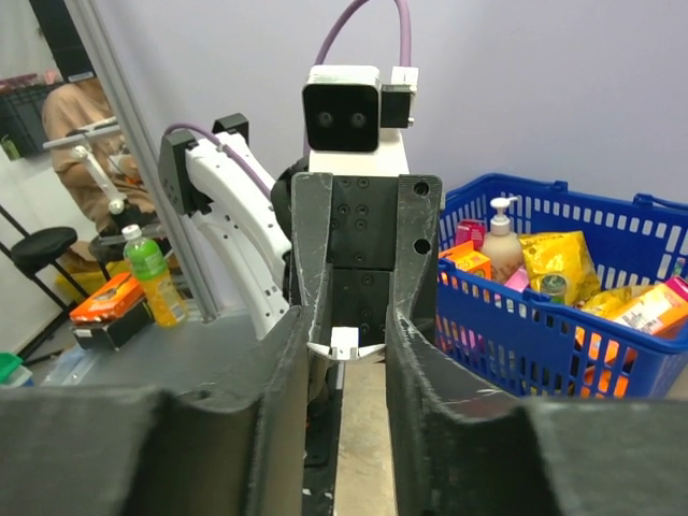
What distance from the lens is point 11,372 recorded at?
2007 mm

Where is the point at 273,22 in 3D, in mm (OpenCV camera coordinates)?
(-118, -364, 629)

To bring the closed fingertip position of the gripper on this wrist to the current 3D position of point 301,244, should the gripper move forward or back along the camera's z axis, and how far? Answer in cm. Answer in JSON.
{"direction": "forward", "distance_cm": 5.5}

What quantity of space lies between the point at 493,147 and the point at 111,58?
0.62 m

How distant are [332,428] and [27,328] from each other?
248.1 centimetres

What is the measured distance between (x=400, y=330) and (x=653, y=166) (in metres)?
0.80

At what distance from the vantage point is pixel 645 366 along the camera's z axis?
1.277ft

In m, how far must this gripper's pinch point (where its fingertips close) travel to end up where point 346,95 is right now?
0.13

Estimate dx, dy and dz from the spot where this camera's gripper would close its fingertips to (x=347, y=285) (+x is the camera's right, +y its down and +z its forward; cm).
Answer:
(-0.1, -0.7, 8.0)

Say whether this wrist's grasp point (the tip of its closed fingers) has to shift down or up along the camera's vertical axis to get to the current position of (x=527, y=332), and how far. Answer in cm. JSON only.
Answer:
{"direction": "down", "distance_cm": 6.1}

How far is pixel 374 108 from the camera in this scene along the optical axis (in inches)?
8.85

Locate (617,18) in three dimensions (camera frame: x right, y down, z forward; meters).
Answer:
(0.384, -0.356, 0.606)

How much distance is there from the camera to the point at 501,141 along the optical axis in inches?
27.75

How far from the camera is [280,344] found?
0.342ft

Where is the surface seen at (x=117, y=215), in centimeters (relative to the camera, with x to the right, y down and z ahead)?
(-80.1, -16.7, 143.1)

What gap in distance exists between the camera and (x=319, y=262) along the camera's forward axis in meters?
0.20

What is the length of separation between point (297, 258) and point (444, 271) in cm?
36.0

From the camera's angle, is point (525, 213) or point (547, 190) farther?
point (525, 213)

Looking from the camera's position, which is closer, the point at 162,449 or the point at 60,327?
the point at 162,449

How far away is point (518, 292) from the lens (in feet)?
1.51

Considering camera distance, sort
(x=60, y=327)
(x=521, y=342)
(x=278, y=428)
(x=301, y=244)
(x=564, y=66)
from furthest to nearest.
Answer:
(x=60, y=327) → (x=564, y=66) → (x=521, y=342) → (x=301, y=244) → (x=278, y=428)

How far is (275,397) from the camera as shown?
72 millimetres

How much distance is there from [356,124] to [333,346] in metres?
0.14

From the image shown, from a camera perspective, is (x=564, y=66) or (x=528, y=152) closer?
(x=564, y=66)

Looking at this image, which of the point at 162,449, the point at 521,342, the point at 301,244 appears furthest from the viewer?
the point at 521,342

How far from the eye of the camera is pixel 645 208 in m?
0.57

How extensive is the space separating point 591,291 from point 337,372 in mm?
408
